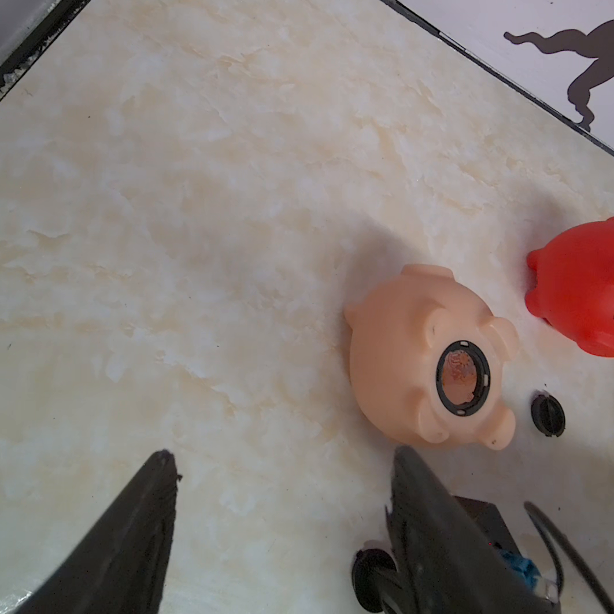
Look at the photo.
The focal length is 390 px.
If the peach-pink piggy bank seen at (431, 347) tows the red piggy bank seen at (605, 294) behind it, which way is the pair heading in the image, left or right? left
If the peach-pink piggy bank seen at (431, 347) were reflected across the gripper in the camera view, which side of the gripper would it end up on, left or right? left
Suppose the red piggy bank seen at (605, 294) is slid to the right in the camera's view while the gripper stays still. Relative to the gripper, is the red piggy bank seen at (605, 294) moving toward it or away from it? away from it
